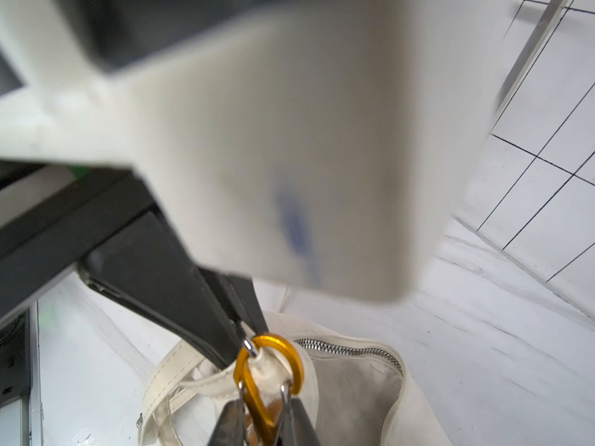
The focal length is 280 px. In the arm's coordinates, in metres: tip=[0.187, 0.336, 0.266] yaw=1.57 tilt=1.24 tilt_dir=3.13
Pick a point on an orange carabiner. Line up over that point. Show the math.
Orange carabiner: at (270, 429)
Going straight down, the gripper lands at: (265, 415)
Offset right in the image ≈ 0.002 m
Offset up in the image ≈ -0.004 m
Image right, in the arm's axes = (cos(yaw), sin(yaw)) = (cos(1.57), sin(1.57)) = (0.001, 1.000)
Image up, in the arm's axes = (-sin(yaw), cos(yaw)) = (-1.000, 0.001)
Move = offset right × image right + offset up × image up = 0.002 × (0.001, 1.000) + (-0.004) × (-1.000, 0.001) = (0.004, 0.002) m
Target = tip + move = (0.187, 0.336) + (0.004, 0.002) = (0.191, 0.338) m
Length of the move = √(0.004² + 0.002²) = 0.004 m
Lined up before the move (within 0.02 m)? 0.004 < 0.02, so yes
